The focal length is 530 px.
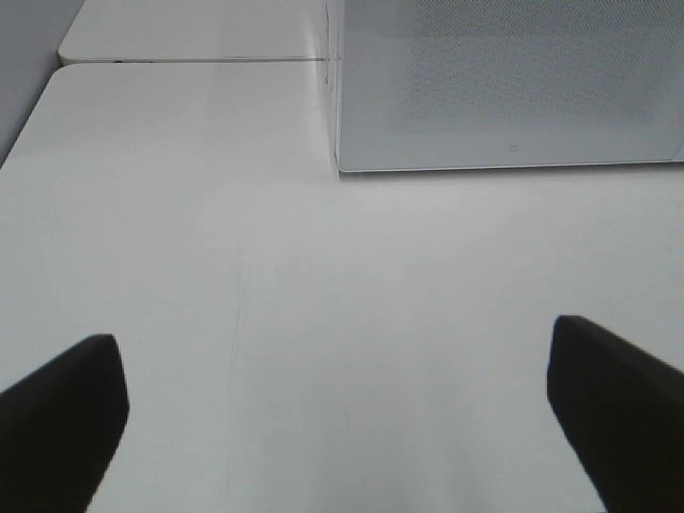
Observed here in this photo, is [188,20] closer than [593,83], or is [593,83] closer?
[593,83]

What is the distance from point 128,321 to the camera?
43.4cm

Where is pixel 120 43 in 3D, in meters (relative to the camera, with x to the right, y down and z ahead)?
(-0.304, -0.263, 0.736)

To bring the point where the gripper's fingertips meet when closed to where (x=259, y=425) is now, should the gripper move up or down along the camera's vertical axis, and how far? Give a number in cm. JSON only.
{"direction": "down", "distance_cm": 10.5}

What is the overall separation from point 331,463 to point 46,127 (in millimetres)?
497

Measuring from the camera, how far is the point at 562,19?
0.430 meters

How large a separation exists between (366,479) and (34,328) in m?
0.286

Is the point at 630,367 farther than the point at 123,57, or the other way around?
the point at 123,57

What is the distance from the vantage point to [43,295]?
45.0cm

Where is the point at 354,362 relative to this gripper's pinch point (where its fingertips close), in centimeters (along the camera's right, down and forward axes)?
(1.1, 6.9, 29.0)

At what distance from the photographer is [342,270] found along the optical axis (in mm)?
473

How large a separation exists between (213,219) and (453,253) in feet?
0.762

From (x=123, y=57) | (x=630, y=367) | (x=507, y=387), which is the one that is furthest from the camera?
(x=123, y=57)

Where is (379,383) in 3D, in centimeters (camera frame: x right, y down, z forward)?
(3.0, 11.3, 40.0)

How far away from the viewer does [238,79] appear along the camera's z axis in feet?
2.245

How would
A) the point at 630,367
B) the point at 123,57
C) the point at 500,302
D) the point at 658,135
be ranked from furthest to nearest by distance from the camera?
the point at 123,57
the point at 658,135
the point at 500,302
the point at 630,367

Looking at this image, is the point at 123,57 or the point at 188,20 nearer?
the point at 123,57

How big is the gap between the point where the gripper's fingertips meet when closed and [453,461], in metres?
0.281

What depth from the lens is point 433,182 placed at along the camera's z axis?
21.77 inches

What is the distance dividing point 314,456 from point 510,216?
0.295 metres

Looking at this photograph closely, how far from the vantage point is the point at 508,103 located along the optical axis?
1.599 feet

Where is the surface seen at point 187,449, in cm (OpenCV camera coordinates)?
(-10.4, 14.8, 36.4)

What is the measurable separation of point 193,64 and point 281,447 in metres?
0.527

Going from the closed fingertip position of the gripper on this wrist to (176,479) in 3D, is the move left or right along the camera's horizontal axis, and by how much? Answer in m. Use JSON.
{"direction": "left", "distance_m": 0.107}

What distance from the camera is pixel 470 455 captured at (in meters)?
0.364

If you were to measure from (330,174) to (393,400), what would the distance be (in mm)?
257

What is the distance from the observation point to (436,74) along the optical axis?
1.506 ft
